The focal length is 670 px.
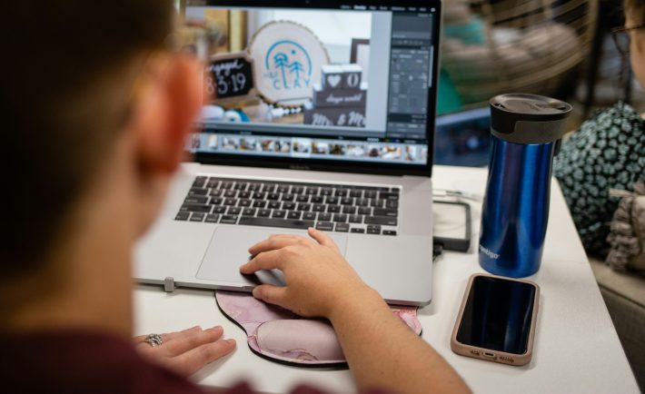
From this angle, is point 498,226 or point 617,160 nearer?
point 498,226

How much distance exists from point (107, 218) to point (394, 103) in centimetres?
79

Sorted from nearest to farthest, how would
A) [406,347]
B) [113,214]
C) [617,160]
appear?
1. [113,214]
2. [406,347]
3. [617,160]

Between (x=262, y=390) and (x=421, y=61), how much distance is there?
0.61 m

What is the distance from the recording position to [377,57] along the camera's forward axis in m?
1.12

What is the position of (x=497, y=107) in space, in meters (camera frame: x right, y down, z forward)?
(0.24, -0.12, 0.93)

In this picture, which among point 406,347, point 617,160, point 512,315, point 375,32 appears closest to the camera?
point 406,347

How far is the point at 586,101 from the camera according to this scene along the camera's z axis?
9.48 feet

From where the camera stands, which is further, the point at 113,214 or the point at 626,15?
the point at 626,15

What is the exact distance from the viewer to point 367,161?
1171mm

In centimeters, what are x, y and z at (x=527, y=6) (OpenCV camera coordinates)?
(80, -74, 261)

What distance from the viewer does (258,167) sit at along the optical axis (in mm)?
1216

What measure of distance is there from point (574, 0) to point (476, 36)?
0.44m

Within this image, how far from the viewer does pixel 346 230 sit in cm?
104

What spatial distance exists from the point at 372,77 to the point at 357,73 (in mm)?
26

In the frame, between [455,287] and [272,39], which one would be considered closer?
[455,287]

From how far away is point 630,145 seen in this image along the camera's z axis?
4.47 feet

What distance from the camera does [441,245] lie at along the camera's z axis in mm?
1057

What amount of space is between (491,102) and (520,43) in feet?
5.97

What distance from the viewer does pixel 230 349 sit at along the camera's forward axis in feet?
2.66

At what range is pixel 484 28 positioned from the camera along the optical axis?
8.47 feet

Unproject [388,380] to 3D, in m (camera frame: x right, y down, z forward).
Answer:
(0.07, 0.19, 0.71)

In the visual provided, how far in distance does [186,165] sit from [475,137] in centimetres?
187
